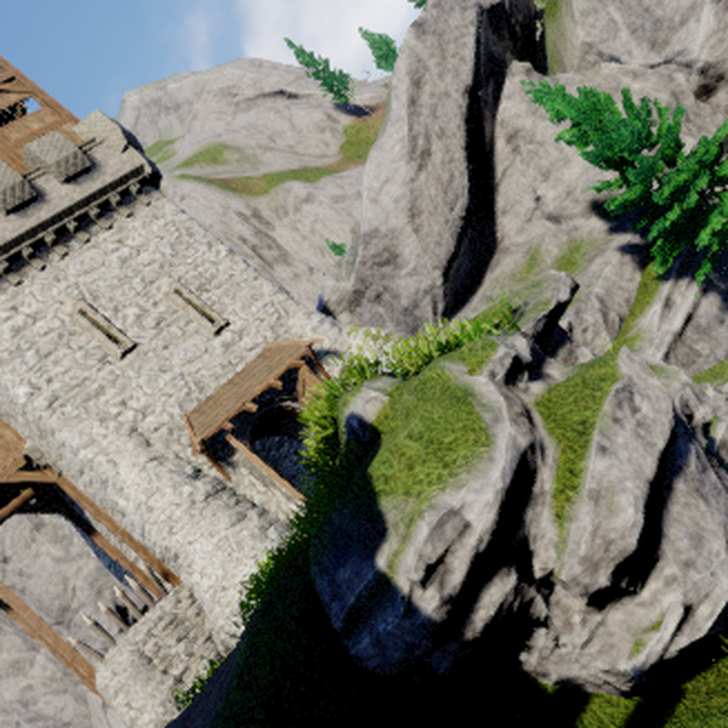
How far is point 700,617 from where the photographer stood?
771 cm

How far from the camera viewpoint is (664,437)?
8.43m

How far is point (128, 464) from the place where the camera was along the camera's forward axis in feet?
70.0

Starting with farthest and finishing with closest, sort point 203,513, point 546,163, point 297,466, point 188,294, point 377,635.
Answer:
point 546,163 → point 297,466 → point 188,294 → point 203,513 → point 377,635

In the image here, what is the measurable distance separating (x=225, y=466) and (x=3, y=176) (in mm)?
12865

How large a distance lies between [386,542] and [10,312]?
1990 centimetres

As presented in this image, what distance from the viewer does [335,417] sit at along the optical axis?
471 inches

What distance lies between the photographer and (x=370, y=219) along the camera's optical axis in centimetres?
3485

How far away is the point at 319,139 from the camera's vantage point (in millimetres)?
66649

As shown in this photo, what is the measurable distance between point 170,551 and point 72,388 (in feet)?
20.2

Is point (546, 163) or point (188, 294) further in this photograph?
point (546, 163)

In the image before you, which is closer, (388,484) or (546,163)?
(388,484)

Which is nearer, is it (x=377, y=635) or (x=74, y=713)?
(x=377, y=635)

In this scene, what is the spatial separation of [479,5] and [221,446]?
25121mm

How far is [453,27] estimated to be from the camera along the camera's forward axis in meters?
35.4

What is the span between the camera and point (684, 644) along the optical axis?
25.0ft

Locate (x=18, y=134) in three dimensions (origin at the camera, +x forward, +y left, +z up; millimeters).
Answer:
(28274, 13357, 8625)

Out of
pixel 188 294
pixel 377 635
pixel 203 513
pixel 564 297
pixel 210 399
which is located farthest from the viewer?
pixel 188 294

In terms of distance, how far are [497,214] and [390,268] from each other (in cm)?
621

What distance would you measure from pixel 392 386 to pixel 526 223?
2595 centimetres

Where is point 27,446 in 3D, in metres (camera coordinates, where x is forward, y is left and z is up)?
(23.99, 11.71, -2.92)

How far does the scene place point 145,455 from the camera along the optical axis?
21524 mm

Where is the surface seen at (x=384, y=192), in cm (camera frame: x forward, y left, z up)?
(3467, -81, 771)
